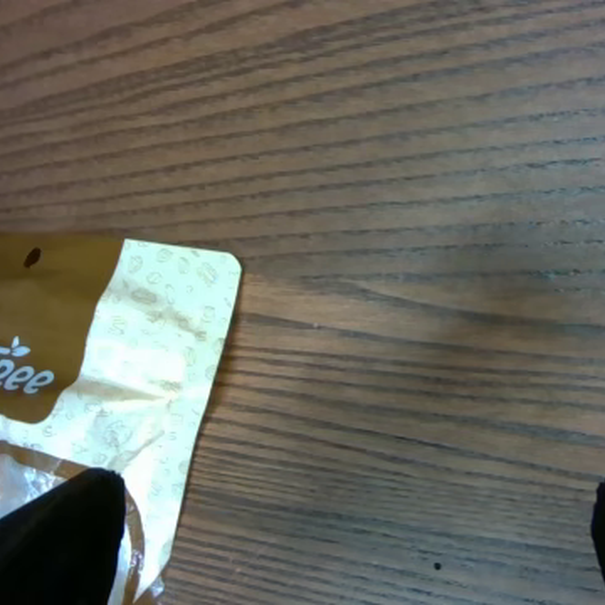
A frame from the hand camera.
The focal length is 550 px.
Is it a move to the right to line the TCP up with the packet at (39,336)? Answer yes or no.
no
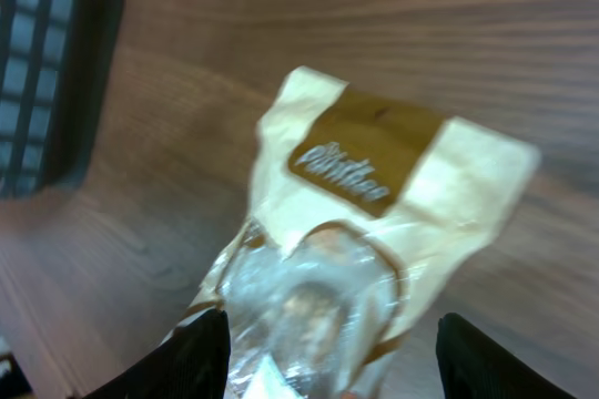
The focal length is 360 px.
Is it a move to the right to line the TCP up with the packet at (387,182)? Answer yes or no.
yes
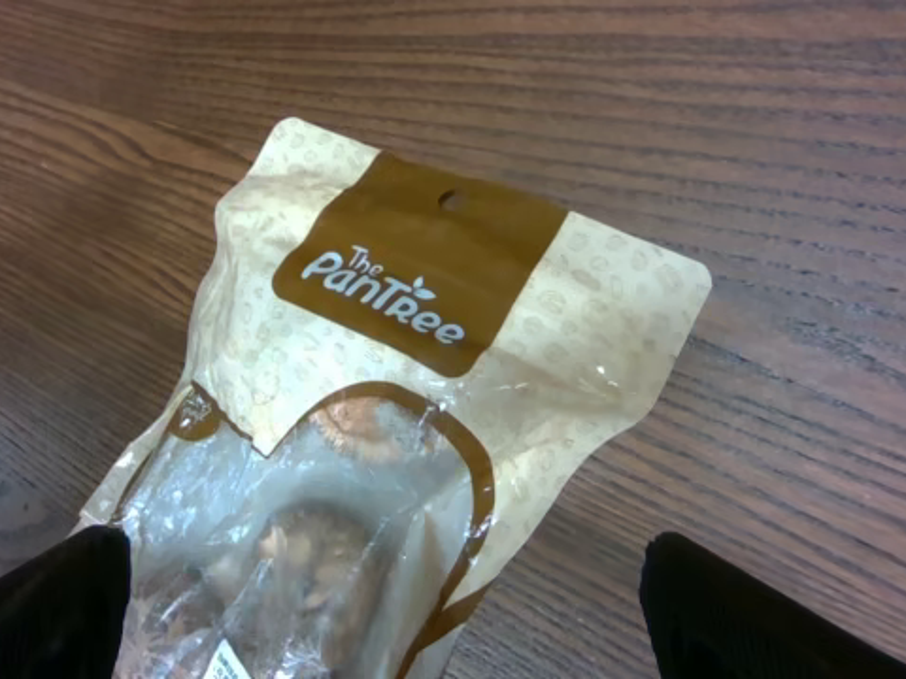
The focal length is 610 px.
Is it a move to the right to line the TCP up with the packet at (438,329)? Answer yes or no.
yes
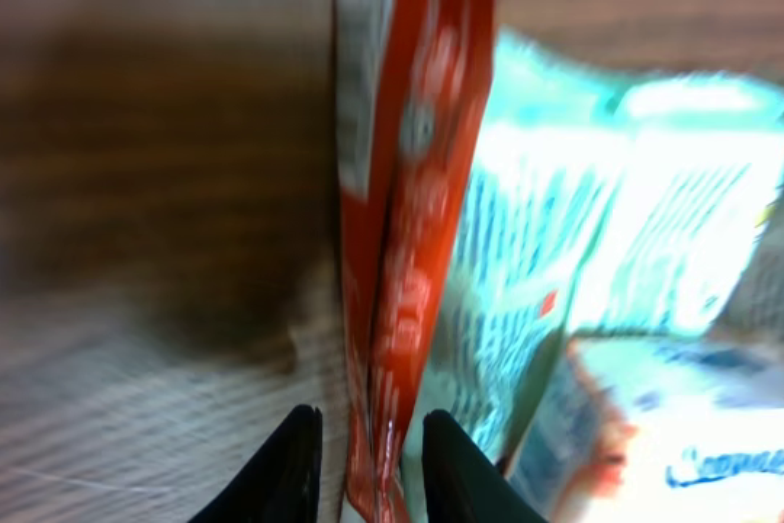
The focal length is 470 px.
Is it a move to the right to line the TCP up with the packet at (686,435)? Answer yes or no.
yes
